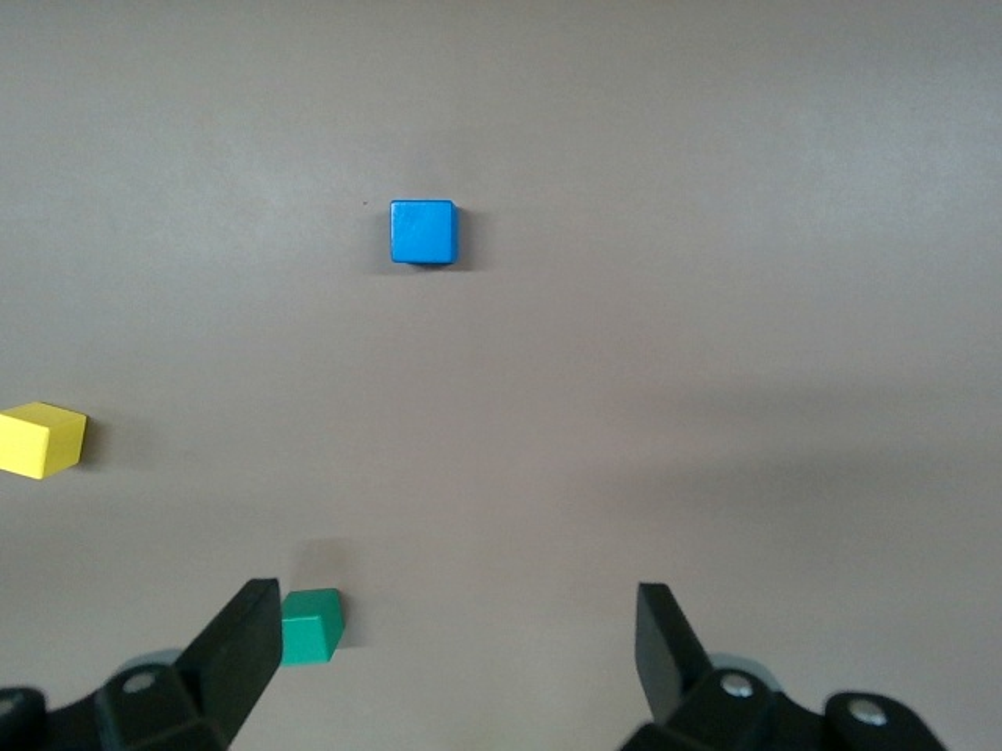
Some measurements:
Measure the straight-line distance from the blue block near (425, 233) to the yellow block near (39, 438). [millimetres] Leave out the unit.
Answer: 379
Check whether the blue block near (425, 233) measures more than 80 mm from side to side.
Answer: no
What's the camera depth reading for the yellow block near (39, 438)? [millimetres] Leave out the unit.
Answer: 518
